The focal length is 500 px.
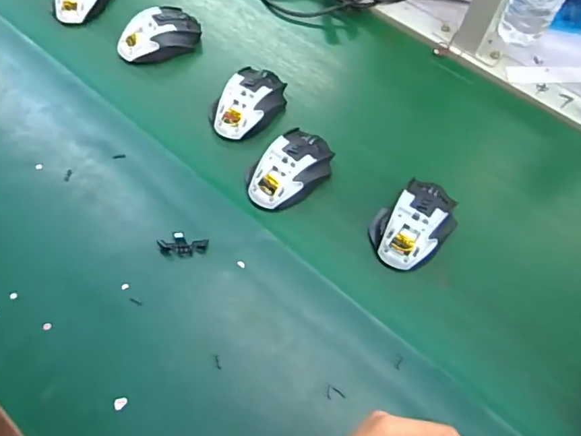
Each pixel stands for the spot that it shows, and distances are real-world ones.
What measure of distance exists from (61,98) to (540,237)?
651 millimetres

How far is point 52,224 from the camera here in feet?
1.731

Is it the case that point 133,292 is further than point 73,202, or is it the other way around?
point 73,202

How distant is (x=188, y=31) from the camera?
2.273ft

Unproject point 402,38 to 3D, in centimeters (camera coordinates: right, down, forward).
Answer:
(16.6, -26.7, 75.2)

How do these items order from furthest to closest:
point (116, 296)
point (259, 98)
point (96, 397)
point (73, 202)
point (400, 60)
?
point (400, 60)
point (259, 98)
point (73, 202)
point (116, 296)
point (96, 397)

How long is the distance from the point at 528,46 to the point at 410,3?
0.189 metres

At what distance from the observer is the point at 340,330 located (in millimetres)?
489

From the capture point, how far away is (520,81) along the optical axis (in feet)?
2.408

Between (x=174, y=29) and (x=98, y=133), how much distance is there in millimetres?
188

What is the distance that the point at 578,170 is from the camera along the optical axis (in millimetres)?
653

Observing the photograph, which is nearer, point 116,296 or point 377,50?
point 116,296

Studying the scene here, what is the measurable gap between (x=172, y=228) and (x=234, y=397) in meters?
0.192

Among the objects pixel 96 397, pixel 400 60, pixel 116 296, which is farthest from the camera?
pixel 400 60

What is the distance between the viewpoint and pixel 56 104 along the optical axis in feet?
2.062

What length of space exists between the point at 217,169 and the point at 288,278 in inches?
6.76

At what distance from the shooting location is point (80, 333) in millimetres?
466

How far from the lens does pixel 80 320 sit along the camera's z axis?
0.473 metres

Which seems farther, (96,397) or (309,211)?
(309,211)

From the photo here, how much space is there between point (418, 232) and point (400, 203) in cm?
3.8

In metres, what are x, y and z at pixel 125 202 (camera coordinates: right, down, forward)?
(-0.186, -0.017, 0.554)

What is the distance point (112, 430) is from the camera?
16.88 inches

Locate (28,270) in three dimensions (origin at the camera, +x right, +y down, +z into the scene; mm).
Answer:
(-268, 54, 499)
